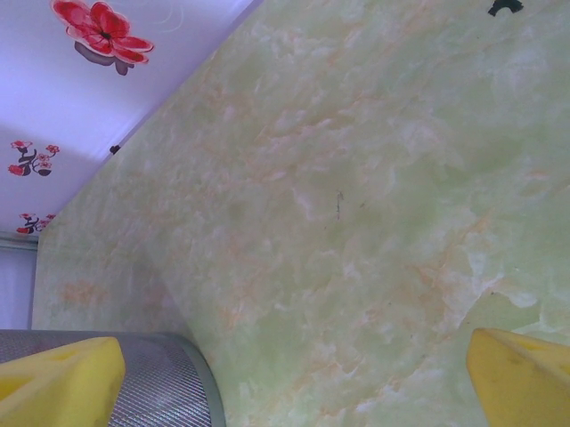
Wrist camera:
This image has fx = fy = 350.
Prompt: does the spot at pixel column 382, row 350 sit closer to the lens than the spot at pixel column 12, row 115 does
(yes/no)
Response: Yes.

Prompt: does the spot at pixel column 61, row 390 sit closer to the lens than the spot at pixel column 58, row 286 does
(yes/no)
Response: Yes.

Prompt: does the spot at pixel column 102, row 230 sit closer to the lens than the spot at pixel column 109, row 376 does
(yes/no)
Response: No.

Prompt: Tell me the distance from the viewpoint to the spot at pixel column 297, row 70. (Unit: mm) No need to be exact.
Response: Roughly 370 mm.

